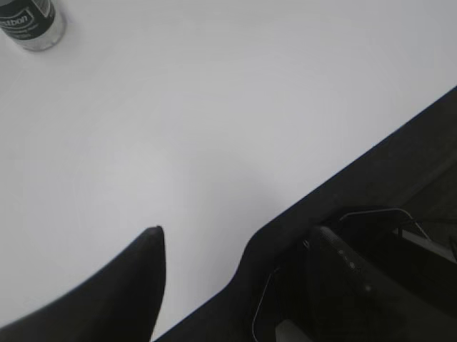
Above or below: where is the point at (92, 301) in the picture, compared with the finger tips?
below
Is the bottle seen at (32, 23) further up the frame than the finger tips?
yes
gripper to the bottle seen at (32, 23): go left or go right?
left
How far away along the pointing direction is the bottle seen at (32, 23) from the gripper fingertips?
27.3 cm
